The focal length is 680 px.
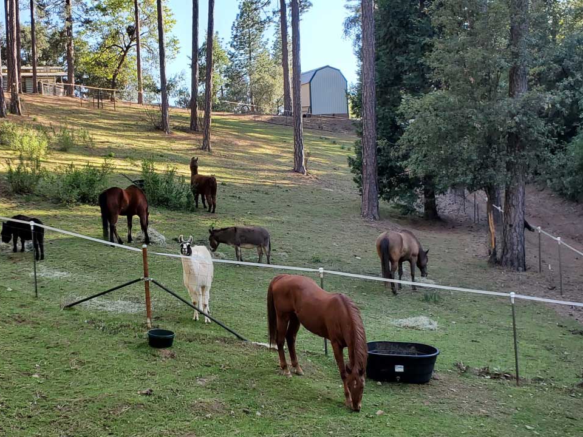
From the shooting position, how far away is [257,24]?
2036 inches

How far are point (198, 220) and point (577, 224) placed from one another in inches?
670

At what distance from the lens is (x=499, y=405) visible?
308 inches

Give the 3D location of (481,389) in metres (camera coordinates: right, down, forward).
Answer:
(2.16, 1.98, 8.31)

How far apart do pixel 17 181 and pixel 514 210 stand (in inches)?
510

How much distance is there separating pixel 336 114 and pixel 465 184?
38771 mm

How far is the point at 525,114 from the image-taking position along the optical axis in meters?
17.6

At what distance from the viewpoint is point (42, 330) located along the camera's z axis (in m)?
8.23

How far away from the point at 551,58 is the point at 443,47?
2.56 meters

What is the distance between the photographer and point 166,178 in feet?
63.4

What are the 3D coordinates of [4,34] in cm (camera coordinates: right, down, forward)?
(-2343, -1512, 5294)

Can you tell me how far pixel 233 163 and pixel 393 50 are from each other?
26.5ft

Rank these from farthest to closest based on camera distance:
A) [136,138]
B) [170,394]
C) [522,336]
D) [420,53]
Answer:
[136,138]
[420,53]
[522,336]
[170,394]

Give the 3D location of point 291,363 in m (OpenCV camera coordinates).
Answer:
(-0.02, 1.70, 8.06)

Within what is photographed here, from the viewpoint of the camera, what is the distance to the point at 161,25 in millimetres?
33860

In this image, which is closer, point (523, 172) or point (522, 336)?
point (522, 336)

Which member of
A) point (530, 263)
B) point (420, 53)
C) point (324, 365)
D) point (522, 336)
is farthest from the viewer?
point (420, 53)

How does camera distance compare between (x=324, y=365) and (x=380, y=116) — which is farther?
(x=380, y=116)

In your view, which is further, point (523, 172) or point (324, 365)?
point (523, 172)

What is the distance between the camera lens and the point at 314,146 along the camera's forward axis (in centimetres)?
3904

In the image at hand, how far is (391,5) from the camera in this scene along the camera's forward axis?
81.4 ft

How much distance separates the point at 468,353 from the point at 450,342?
55 centimetres

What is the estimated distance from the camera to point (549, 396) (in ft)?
27.6
